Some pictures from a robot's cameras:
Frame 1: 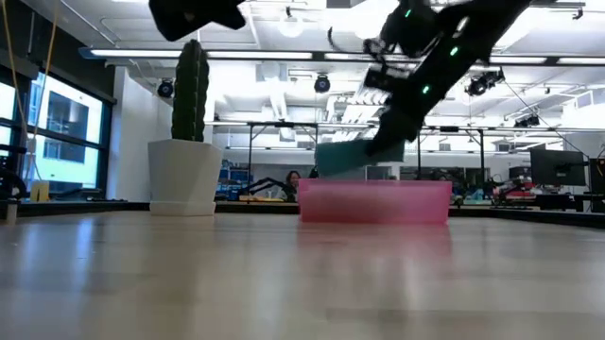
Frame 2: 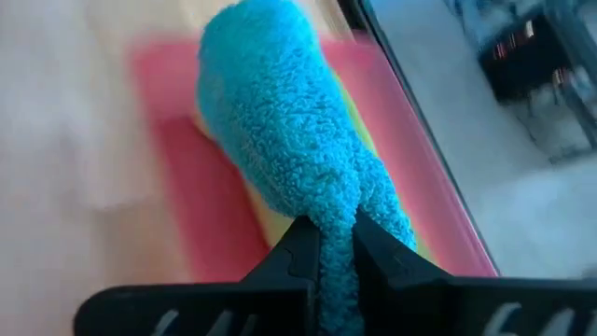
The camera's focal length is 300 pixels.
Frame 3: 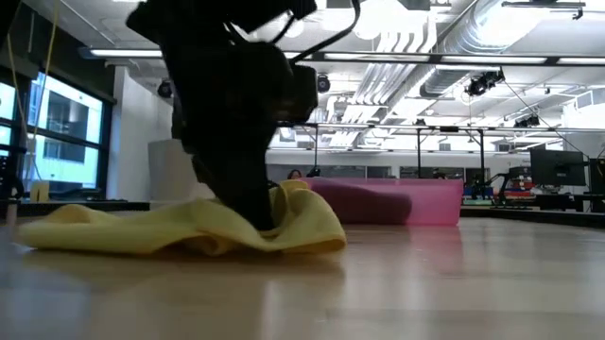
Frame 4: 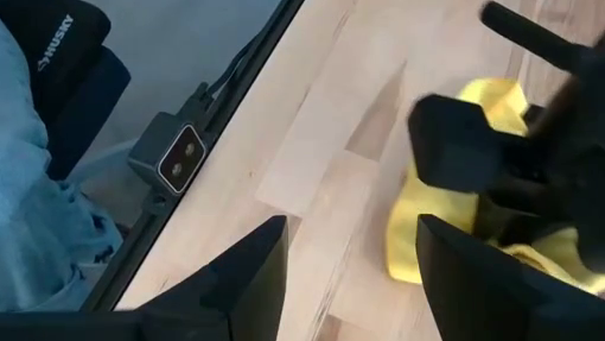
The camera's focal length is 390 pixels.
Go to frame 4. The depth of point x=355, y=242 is 29 cm.
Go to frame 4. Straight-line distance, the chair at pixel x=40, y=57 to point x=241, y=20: 93 cm.
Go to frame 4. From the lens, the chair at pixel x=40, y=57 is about 60 cm away.
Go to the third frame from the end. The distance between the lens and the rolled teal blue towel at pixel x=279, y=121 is 10 cm.
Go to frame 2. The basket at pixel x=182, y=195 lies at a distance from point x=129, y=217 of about 3 cm.
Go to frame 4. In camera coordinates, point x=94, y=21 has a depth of 63 cm.
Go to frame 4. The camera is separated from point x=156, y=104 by 127 cm.
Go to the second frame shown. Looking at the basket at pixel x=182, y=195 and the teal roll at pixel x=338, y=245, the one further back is the basket.
